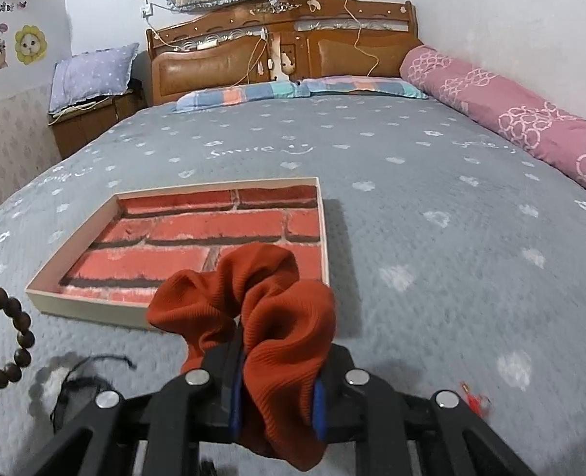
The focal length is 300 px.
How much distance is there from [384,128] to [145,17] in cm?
188.7

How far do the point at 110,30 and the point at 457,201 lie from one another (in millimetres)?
2382

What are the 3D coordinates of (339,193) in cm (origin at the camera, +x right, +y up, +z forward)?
(7.0, 6.6, 43.9)

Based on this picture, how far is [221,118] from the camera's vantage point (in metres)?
1.043

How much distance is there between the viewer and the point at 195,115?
3.848 feet

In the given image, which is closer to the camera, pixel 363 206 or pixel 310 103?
pixel 363 206

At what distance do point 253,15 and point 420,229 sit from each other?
186.0cm

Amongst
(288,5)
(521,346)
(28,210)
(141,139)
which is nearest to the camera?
(521,346)

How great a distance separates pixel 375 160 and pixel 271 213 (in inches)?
10.80

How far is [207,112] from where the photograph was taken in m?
1.198

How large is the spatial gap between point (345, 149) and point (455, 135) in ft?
1.209

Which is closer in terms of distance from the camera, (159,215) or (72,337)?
(72,337)

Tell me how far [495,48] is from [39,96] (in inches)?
102.19

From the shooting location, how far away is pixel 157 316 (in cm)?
11.5

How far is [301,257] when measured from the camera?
1.022 ft

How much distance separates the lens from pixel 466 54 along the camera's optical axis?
1.103 meters

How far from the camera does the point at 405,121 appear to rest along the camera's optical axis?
854mm

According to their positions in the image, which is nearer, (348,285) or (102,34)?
(348,285)

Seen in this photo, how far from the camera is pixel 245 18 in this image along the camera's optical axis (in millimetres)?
1513

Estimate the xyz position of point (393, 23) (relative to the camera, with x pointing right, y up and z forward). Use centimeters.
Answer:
(68.6, 141.4, 151.8)

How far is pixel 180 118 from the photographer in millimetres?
1175

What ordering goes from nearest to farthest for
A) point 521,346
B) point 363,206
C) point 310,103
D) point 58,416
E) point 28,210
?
point 58,416
point 521,346
point 363,206
point 28,210
point 310,103

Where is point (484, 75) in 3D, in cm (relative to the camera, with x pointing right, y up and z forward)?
(83.4, 69.5, 95.2)
